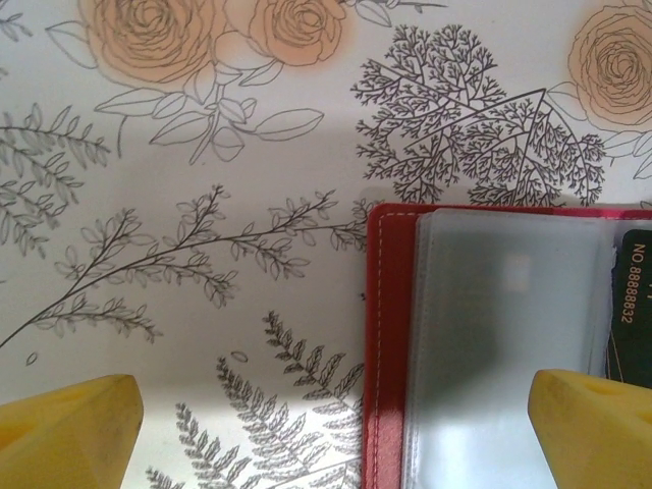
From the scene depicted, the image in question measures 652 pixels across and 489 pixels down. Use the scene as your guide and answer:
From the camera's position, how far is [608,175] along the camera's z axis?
129 millimetres

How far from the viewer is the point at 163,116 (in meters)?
0.114

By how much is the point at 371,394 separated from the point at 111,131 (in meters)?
0.108

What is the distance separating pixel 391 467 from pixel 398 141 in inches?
3.95

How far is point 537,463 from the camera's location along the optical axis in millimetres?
123

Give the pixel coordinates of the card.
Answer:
[639,295]

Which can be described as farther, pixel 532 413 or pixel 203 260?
pixel 203 260

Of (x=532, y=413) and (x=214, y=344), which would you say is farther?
(x=214, y=344)

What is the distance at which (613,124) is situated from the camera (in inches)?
5.05

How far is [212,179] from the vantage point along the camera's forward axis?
11.6 centimetres

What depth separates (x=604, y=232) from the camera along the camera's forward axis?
0.121 m

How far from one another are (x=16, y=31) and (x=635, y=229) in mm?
188

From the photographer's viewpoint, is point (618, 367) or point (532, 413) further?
point (618, 367)

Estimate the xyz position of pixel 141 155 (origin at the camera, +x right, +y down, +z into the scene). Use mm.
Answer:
(-54, -26, 113)

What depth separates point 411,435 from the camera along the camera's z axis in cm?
11.9

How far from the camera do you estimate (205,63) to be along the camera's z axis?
0.375 feet

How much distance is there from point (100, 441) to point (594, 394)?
0.097 meters

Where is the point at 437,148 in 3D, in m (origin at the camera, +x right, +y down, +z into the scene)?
(0.033, -0.030, 0.122)
